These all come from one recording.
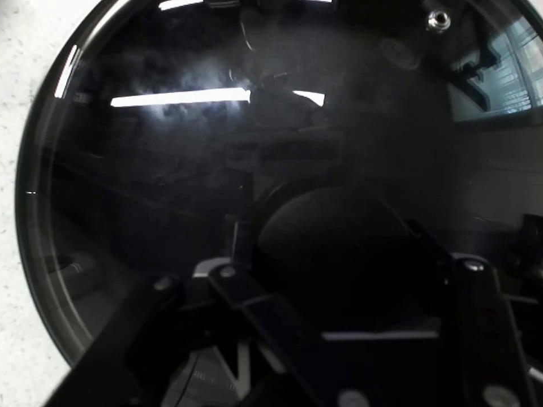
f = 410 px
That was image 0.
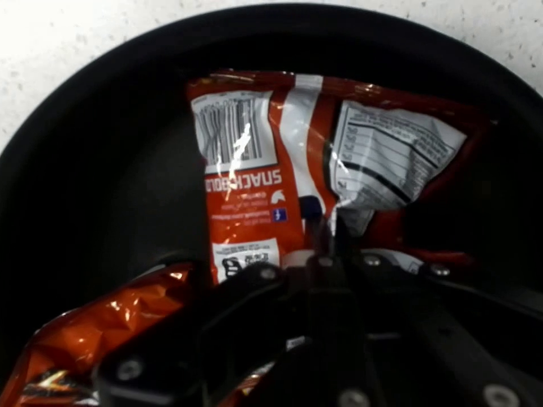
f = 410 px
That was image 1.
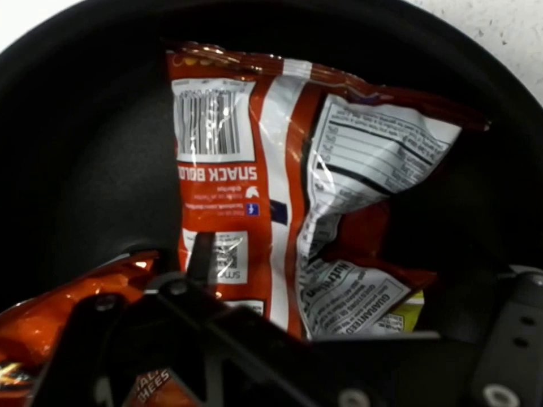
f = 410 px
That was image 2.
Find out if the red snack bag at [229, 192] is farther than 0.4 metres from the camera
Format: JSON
{"result": false}

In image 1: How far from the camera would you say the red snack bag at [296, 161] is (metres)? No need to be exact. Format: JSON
{"result_m": 0.16}

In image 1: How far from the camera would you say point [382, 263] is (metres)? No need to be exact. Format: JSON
{"result_m": 0.12}

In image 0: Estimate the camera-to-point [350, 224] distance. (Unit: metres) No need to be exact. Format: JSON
{"result_m": 0.15}

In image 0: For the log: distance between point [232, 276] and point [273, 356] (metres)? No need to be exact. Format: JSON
{"result_m": 0.04}

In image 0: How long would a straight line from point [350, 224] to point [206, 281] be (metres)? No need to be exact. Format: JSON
{"result_m": 0.06}

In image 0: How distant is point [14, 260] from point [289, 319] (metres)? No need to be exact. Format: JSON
{"result_m": 0.24}

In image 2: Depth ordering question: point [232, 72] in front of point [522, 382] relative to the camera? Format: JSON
{"result": false}

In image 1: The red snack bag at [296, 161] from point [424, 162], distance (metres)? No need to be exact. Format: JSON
{"result_m": 0.05}

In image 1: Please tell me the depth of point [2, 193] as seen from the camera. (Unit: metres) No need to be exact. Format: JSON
{"result_m": 0.16}

